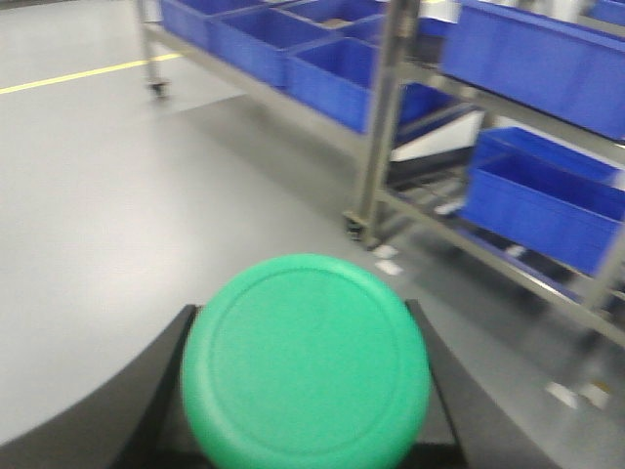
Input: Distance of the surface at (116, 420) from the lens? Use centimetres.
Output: 7.6
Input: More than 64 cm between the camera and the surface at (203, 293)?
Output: yep
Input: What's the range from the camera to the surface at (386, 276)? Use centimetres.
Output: 160.3
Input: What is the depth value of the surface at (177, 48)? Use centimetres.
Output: 214.2
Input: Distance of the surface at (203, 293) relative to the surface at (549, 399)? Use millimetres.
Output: 1008
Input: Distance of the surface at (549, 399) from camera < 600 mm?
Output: nope
